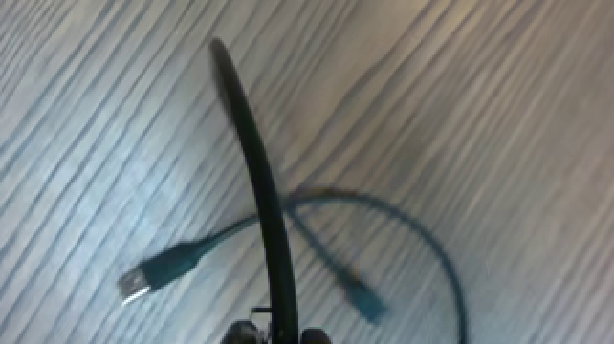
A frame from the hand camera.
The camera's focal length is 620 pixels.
Question: Checking: how far is the surface at <188, 283> from my camera right now?
1. 7.4 cm 2. 15.1 cm 3. 30.9 cm 4. 3.6 cm
Answer: 3

Question: What distance is there between the surface at <402, 253> and the surface at <402, 142>?
1. 33.3 cm 2. 5.7 cm 3. 10.2 cm 4. 18.5 cm
Answer: 2

Question: Checking: how far is the surface at <402, 253> from my camera right now?
1. 32.2 cm 2. 61.6 cm
Answer: 1

Question: So how far away from us is the surface at <345, 304> in this picture?
1. 18.7 cm 2. 31.9 cm
Answer: 2

Question: Depth to the surface at <417, 163>, please.
1. 45.5 cm 2. 32.0 cm 3. 22.5 cm 4. 15.9 cm
Answer: 2

Question: What's the camera depth reading for the surface at <452, 253>?
1. 32.5 cm 2. 53.7 cm
Answer: 1

Question: What's the camera depth reading for the surface at <402, 142>?
1. 56.6 cm 2. 31.9 cm 3. 10.1 cm 4. 17.9 cm
Answer: 2

